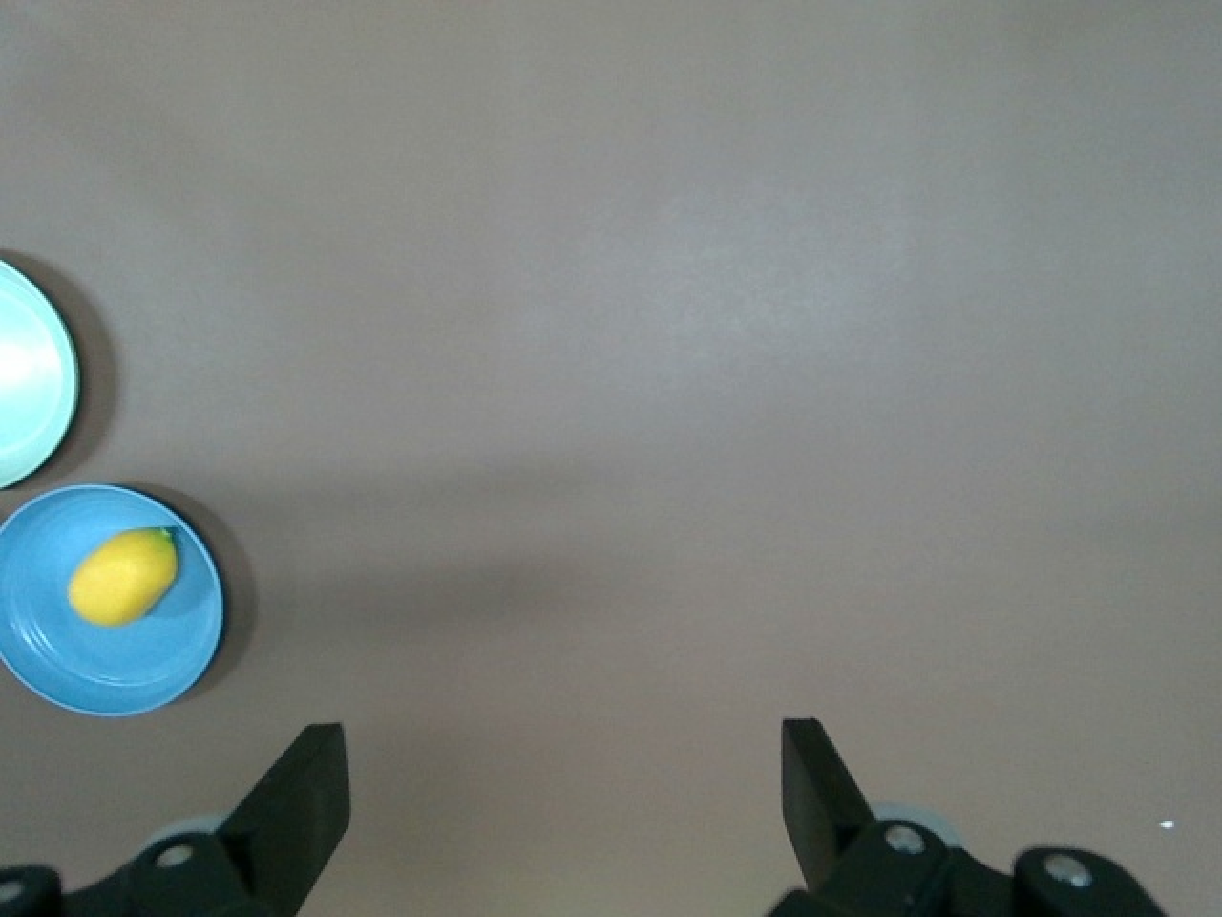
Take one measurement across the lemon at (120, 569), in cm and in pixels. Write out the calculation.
Actual size: about 6.3 cm
Edge pixels: (98, 547), (156, 605)
Apparent size = sqrt((156 - 98)^2 + (605 - 547)^2) = 82 px
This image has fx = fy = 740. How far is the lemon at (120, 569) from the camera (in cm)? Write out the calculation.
Distance from the camera = focal length * actual size / apparent size = 740 * 6.3 / 82 = 56.9 cm
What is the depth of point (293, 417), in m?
0.613
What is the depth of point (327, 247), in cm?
59.4
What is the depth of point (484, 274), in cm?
59.6
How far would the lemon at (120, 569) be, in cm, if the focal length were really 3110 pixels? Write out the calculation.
Distance from the camera = focal length * actual size / apparent size = 3110 * 6.3 / 82 = 238.9 cm
